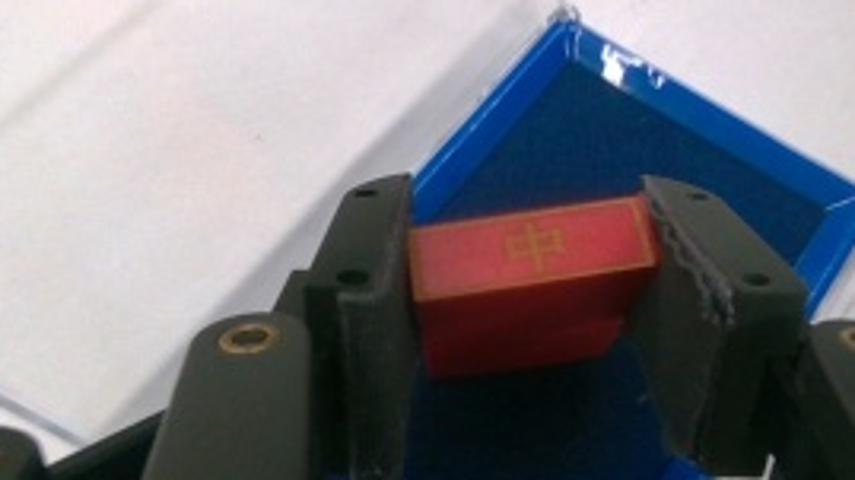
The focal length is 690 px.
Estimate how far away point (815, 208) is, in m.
0.145
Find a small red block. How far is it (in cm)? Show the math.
Location: (526, 274)
Edge pixels: (417, 305), (656, 269)
Size in pixels = √((656 − 417)² + (305 − 269)²) = 242 px
Real size ≈ 3.5 cm
Distance from the camera = focal length × real size / size in pixels = 690 × 3.5 / 242 = 10.0 cm
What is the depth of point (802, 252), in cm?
14.1
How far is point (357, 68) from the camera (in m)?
0.177
